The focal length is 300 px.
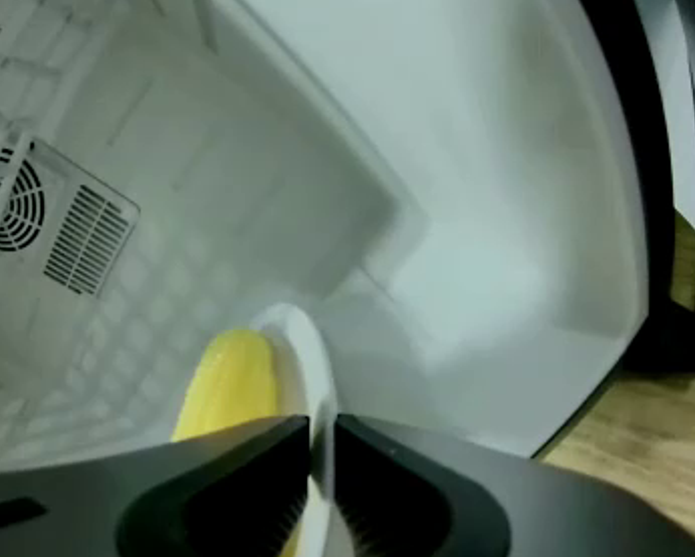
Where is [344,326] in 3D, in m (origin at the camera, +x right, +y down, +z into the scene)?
(-0.002, 0.032, 0.202)

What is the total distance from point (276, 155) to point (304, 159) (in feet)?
0.069

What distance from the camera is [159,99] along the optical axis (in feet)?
0.549

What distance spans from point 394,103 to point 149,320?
10.03 inches

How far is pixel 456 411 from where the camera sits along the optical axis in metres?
0.119

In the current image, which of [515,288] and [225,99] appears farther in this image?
[225,99]

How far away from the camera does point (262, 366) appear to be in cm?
12.3

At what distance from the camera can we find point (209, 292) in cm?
24.2

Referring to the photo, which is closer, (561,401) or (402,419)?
(561,401)

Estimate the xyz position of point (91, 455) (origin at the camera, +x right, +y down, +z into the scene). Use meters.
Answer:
(-0.248, 0.175, 0.215)

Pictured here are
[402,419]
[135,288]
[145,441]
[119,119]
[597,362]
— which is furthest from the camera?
[145,441]

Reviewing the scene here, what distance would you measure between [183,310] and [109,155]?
0.453 feet

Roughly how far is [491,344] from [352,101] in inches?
4.48

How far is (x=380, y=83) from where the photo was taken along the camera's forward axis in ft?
0.278

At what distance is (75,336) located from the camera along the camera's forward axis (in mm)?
213

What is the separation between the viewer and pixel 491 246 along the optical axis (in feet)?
0.434

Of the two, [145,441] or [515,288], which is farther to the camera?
[145,441]

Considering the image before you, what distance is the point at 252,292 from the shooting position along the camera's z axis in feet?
0.829

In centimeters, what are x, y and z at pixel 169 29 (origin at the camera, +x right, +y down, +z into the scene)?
(-11.2, -16.0, 14.2)

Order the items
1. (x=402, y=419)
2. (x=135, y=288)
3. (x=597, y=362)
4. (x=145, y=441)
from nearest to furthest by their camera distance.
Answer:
(x=597, y=362), (x=402, y=419), (x=135, y=288), (x=145, y=441)

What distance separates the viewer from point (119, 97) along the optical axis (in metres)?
0.157

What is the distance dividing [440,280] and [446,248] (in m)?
0.019
